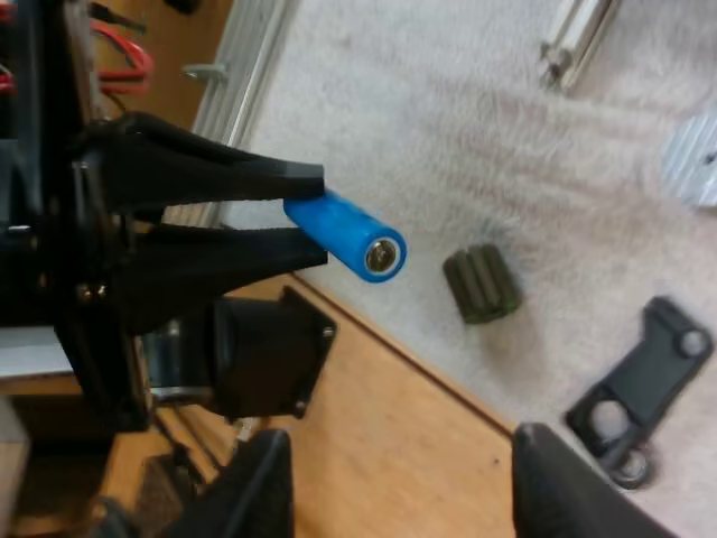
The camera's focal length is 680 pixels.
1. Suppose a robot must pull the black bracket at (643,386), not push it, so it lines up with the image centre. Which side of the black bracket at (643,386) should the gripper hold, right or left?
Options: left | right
left
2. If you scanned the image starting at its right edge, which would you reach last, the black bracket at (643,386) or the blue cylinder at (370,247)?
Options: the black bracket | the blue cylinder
the blue cylinder
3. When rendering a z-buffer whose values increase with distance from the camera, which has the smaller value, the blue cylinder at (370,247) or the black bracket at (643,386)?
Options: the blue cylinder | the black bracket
the blue cylinder
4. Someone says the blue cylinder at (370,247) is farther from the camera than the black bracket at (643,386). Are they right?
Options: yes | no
no
